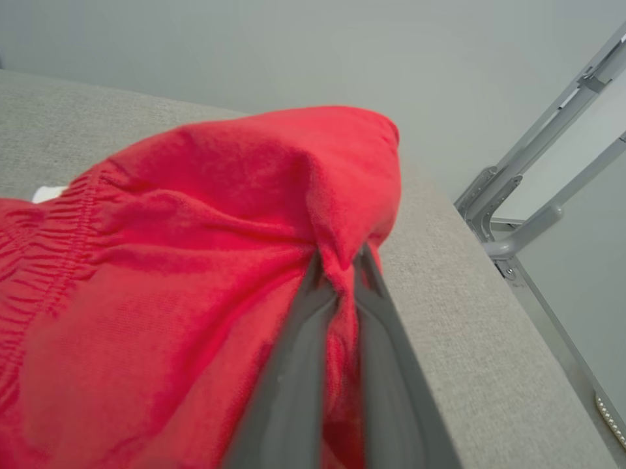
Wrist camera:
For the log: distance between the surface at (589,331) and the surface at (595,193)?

0.286m

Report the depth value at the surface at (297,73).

0.527m

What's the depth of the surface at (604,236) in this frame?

0.577m

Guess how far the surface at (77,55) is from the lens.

0.459m

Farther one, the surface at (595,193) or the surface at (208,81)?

the surface at (595,193)

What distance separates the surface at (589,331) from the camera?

0.582m

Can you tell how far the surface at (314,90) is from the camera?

0.551m

